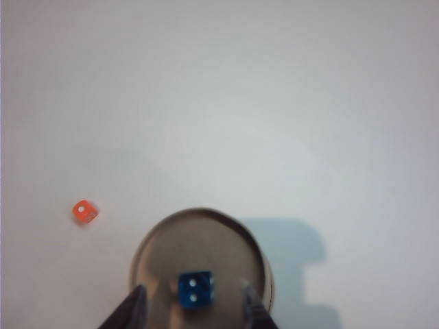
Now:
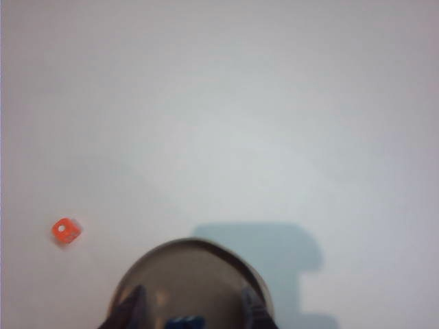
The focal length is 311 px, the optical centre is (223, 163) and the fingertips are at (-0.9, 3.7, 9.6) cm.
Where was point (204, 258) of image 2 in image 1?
[212, 226]
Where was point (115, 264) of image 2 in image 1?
[130, 241]
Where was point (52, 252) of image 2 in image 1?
[73, 230]
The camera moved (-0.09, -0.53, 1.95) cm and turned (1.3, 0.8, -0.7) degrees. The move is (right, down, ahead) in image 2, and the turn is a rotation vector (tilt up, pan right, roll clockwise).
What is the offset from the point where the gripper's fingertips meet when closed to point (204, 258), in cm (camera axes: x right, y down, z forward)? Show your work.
In image 1: (212, 226)
Lens distortion: small
With the camera's turn undone = (212, 226) rotated by (-1.3, -0.8, 0.7) degrees = (207, 233)
Disparity in y = 233 - 258 = -25 px
Pixels from centre = 233 - 163 = 70 px
Depth = (focal length · move down - pixels from centre · move ahead) / disparity = (311 · (-0.53) - 70 · 1.95) / (-25) = (-164.83 - 136.5) / (-25) = -301.33 / (-25) = 12.1 cm
Right of the camera = (x - centre x) · depth / focal length = (204 - 223) · 12.1 / 311 = -0.7 cm
Down from the camera = (y - centre y) · depth / focal length = (258 - 163) · 12.1 / 311 = 3.7 cm
From the fingertips = (right, down, depth) - fingertips = (-0.7, 3.7, 12.1) - (-0.9, 3.7, 9.6) = (0.2, 0.0, 2.5) cm
Between the fingers? no
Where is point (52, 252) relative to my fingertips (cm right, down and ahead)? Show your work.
In image 1: (73, 230)
Lens distortion: small
With the camera's turn undone = (73, 230) rotated by (-1.3, -0.8, 0.7) degrees = (66, 236)
Disparity in y = 236 - 252 = -16 px
Pixels from centre = 236 - 163 = 73 px
Depth = (focal length · move down - pixels from centre · move ahead) / disparity = (311 · (-0.53) - 73 · 1.95) / (-16) = (-164.83 - 142.35) / (-16) = -307.18 / (-16) = 19.2 cm
Right of the camera = (x - centre x) · depth / focal length = (52 - 223) · 19.2 / 311 = -10.6 cm
Down from the camera = (y - centre y) · depth / focal length = (252 - 163) · 19.2 / 311 = 5.5 cm
From the fingertips = (right, down, depth) - fingertips = (-10.6, 5.5, 19.2) - (-0.9, 3.7, 9.6) = (-9.7, 1.8, 9.6) cm
Between the fingers? no
